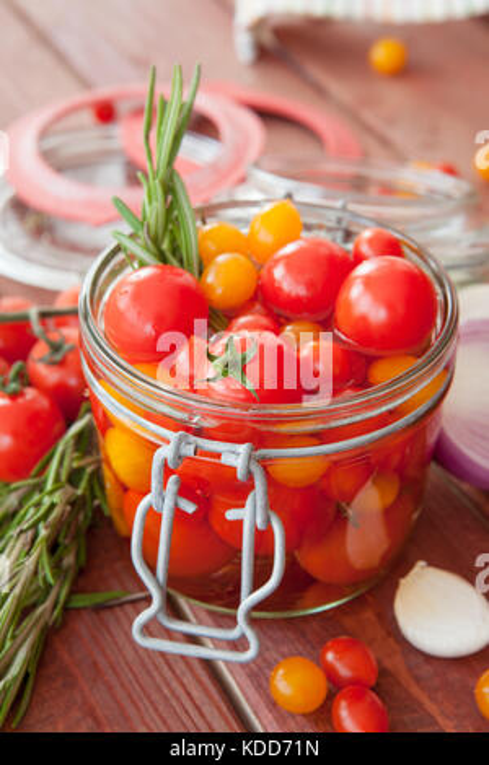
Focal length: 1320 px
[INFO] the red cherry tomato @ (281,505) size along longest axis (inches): 1.3
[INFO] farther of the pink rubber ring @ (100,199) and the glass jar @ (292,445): pink rubber ring
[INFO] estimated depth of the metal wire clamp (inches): 13.8
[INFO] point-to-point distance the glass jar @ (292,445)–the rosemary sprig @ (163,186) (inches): 3.4
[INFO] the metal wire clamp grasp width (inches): 1.5
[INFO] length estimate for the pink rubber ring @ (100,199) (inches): 4.2
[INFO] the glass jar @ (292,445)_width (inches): 4.6
